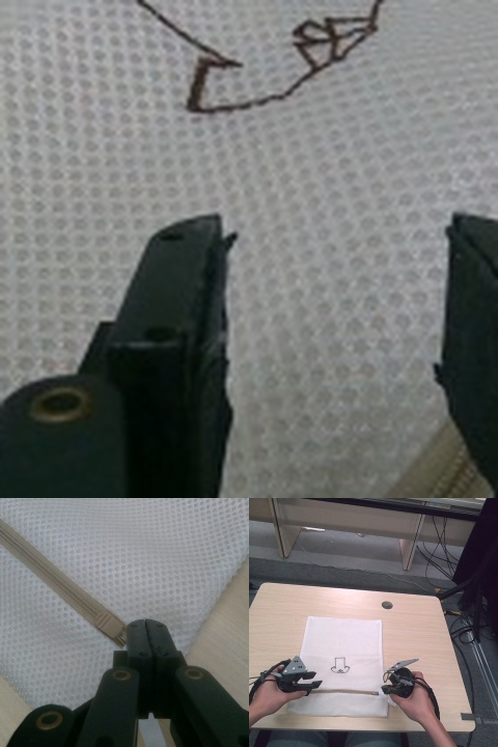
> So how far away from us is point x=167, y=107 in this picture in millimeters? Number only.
180
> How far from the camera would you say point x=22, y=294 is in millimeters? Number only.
149
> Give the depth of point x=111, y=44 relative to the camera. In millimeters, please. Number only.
187
